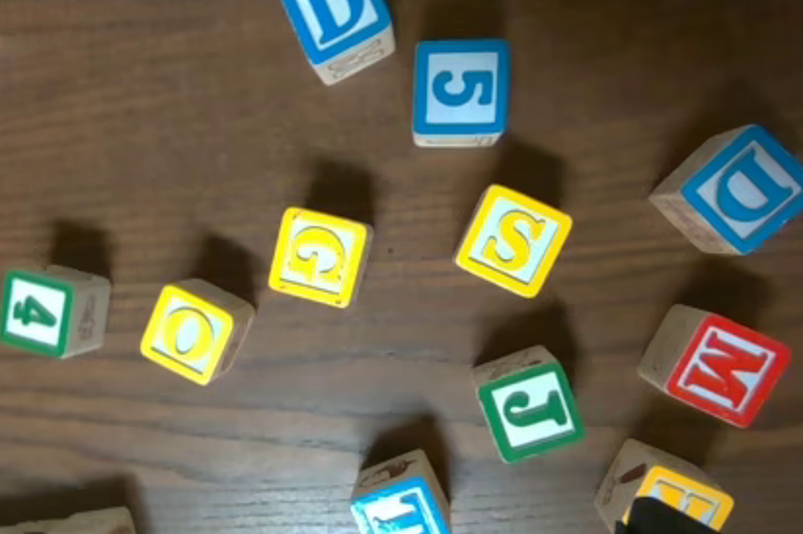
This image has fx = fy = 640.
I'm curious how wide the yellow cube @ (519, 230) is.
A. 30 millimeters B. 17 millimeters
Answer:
A. 30 millimeters
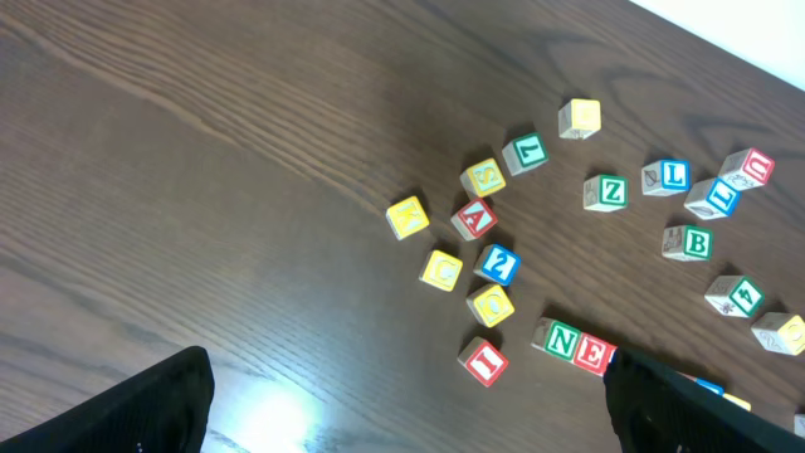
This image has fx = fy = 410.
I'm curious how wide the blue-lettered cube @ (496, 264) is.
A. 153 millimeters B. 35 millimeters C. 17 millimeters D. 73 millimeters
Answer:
B. 35 millimeters
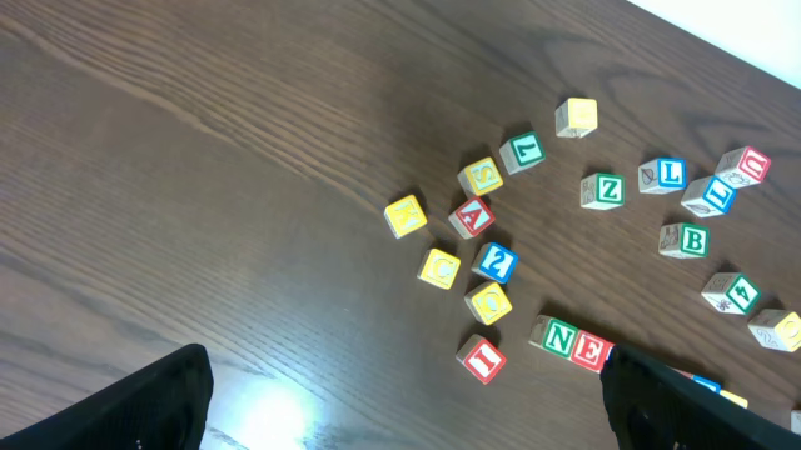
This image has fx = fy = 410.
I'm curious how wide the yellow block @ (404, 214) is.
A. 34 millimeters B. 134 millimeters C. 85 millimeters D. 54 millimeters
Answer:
A. 34 millimeters
